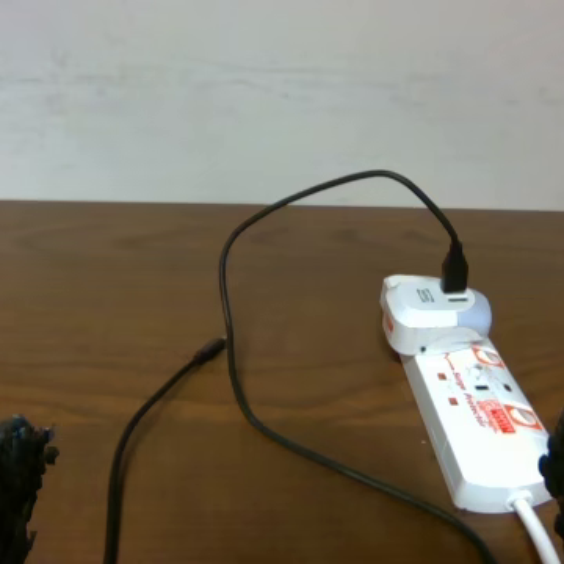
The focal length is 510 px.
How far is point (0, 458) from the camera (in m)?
0.082
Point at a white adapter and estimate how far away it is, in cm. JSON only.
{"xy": [488, 433], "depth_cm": 28.2}
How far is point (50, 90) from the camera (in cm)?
54.2
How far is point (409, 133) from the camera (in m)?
0.578
